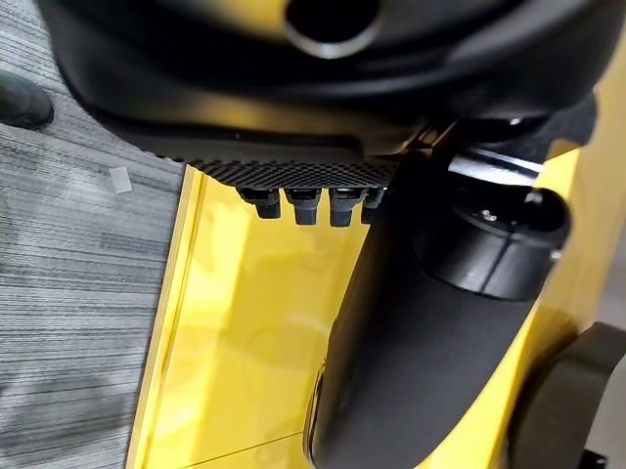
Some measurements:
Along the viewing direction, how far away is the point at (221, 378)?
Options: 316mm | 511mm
511mm
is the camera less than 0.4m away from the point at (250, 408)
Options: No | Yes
No
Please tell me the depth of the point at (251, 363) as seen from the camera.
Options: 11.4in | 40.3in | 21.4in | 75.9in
21.4in
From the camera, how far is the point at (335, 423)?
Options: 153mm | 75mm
75mm
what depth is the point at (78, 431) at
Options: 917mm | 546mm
546mm
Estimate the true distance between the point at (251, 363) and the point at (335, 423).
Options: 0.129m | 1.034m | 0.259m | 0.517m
0.517m
